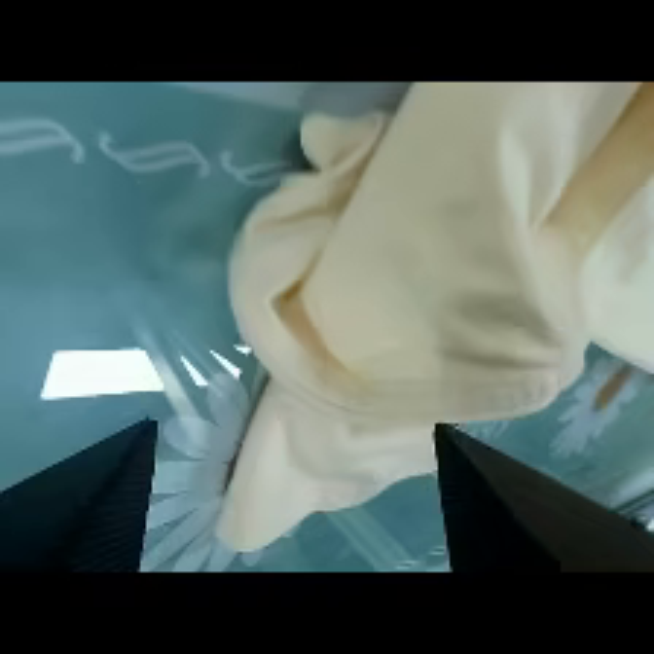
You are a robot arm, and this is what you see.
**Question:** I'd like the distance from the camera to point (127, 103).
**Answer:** Its depth is about 16.9 centimeters.

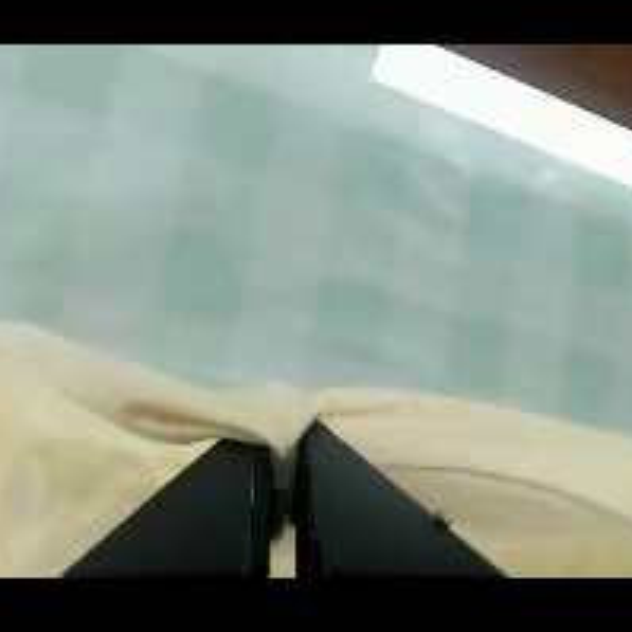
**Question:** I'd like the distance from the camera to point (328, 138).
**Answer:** Its depth is about 38.5 centimeters.

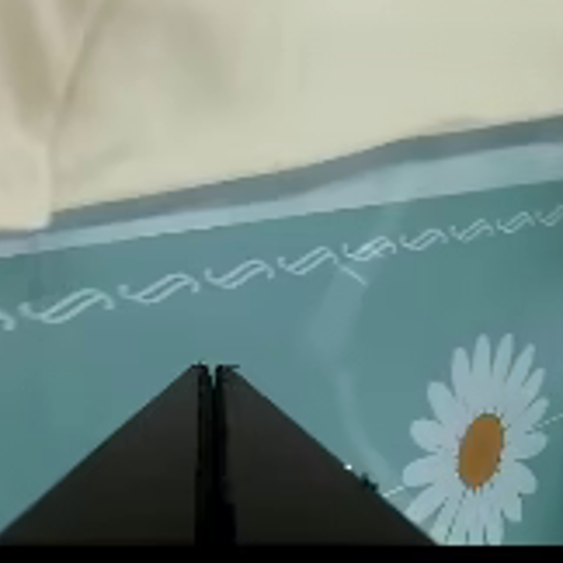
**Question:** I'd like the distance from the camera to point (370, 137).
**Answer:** Its depth is about 34.8 centimeters.

